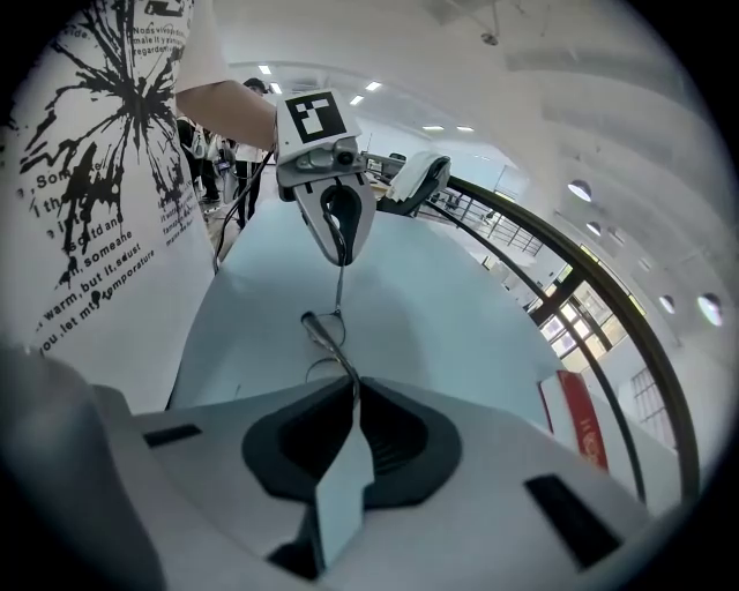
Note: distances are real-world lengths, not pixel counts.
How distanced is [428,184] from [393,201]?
290mm

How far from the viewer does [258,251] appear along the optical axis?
1.142ft

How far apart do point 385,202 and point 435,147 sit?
5369 mm

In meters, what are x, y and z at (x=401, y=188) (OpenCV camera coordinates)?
(0.268, -0.725, 1.070)

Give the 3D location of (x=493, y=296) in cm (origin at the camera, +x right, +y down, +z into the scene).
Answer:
(40.7, 0.5, 46.4)

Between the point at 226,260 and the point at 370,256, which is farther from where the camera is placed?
the point at 370,256

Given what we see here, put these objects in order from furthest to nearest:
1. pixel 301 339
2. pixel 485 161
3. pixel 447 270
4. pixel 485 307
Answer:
1. pixel 485 161
2. pixel 447 270
3. pixel 485 307
4. pixel 301 339

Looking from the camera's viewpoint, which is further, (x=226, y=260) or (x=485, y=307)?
(x=485, y=307)

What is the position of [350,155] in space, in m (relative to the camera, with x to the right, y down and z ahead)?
(-0.012, -0.151, 0.159)

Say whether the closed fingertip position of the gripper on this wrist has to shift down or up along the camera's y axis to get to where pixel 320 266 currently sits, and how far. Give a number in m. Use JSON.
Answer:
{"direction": "up", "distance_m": 0.113}

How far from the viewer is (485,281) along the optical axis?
1.718ft

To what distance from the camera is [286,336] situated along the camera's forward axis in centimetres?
22.9

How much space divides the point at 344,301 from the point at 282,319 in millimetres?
108

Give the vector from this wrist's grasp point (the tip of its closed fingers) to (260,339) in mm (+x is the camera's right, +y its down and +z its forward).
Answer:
(-131, 9, 107)

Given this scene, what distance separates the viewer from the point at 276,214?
0.501 metres

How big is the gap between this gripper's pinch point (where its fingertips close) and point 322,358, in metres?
0.127

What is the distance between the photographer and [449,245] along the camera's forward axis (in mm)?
678

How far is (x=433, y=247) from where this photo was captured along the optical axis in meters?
0.602

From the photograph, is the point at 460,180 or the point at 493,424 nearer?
the point at 493,424

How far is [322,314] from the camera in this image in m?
0.272

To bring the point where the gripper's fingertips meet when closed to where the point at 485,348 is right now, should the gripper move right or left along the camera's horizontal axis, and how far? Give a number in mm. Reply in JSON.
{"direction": "right", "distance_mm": 256}

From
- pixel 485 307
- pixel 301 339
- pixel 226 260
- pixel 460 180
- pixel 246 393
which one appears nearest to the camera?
pixel 246 393

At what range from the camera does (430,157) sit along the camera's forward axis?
0.905 meters

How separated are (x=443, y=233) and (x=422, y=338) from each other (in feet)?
2.268

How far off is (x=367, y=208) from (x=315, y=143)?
0.095 meters

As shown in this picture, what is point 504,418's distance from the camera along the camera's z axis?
177 mm

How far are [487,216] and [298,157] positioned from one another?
6.130m
